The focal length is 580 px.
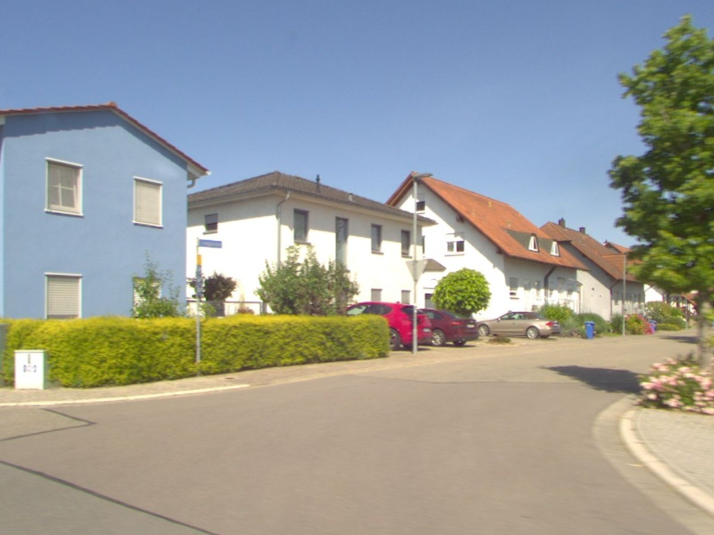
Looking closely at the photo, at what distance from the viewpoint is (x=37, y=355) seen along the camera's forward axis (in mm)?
9918

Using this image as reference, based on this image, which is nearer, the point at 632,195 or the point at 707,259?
the point at 707,259

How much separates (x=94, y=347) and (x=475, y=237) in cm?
2976

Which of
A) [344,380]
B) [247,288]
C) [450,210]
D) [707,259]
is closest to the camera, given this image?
[707,259]

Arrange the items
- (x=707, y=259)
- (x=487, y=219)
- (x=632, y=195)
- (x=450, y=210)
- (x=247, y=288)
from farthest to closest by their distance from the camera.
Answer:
1. (x=487, y=219)
2. (x=450, y=210)
3. (x=247, y=288)
4. (x=632, y=195)
5. (x=707, y=259)

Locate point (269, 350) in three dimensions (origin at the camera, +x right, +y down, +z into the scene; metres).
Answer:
(-1.99, 1.83, 13.08)

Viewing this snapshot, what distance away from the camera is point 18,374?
9.90 metres

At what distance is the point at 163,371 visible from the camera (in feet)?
35.5

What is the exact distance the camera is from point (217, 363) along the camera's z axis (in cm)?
1190

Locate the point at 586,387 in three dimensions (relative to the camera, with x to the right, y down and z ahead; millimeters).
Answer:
(4553, 2311, 11532)

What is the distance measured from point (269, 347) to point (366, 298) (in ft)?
43.8

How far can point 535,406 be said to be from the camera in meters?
9.15

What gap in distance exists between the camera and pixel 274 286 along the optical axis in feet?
56.7

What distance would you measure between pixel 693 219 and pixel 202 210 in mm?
19520

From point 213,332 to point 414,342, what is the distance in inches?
305

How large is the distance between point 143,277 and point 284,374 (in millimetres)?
6273

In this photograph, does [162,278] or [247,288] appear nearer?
[162,278]

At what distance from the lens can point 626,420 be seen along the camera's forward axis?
8092 mm

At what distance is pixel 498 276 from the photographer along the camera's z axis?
35.9 metres

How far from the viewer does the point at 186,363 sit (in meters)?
11.3

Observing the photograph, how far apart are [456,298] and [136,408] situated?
1897 centimetres

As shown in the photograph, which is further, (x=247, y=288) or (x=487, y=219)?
(x=487, y=219)

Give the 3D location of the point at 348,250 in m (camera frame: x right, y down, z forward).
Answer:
(-0.40, -0.71, 25.46)
